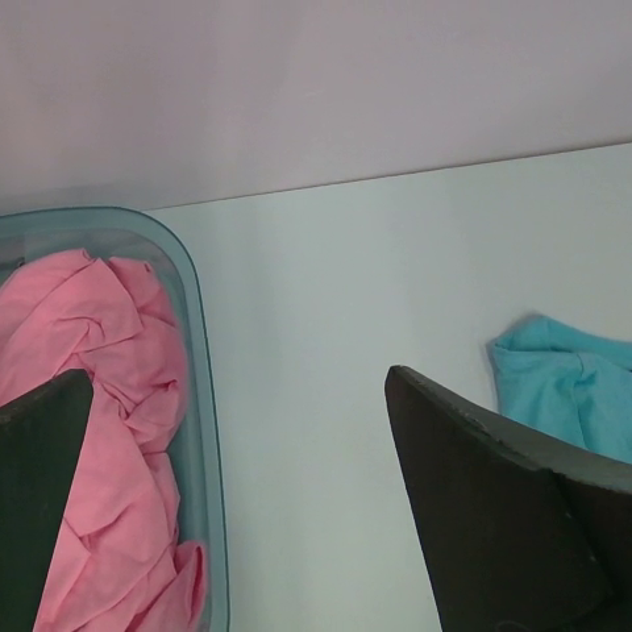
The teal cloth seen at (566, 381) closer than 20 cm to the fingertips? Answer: No.
